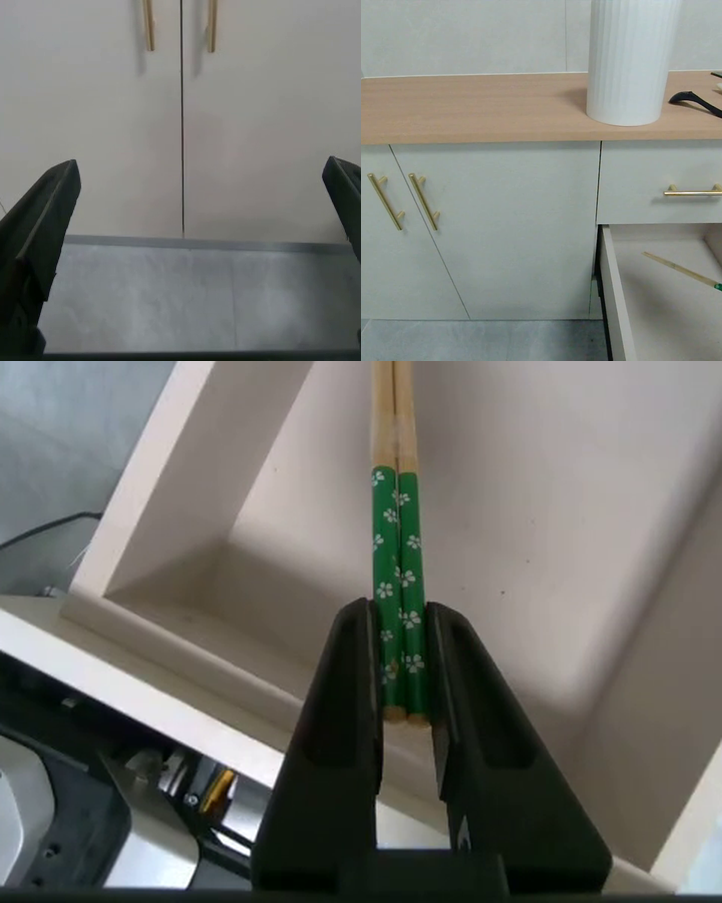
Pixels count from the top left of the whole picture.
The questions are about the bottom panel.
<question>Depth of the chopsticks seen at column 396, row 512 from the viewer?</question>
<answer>The chopsticks seen at column 396, row 512 sits about 0.200 meters away.</answer>
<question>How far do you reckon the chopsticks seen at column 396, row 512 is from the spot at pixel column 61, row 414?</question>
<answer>Close to 0.782 meters.</answer>
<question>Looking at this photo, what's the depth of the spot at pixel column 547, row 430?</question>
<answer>I'd say 0.372 meters.</answer>
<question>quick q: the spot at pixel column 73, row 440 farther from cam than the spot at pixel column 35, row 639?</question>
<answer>Yes</answer>
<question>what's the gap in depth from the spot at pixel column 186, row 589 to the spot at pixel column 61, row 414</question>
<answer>Around 0.392 meters, I think.</answer>
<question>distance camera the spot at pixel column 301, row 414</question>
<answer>Depth: 0.377 meters.</answer>
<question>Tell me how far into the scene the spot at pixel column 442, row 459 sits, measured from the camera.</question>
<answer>0.375 meters or so.</answer>
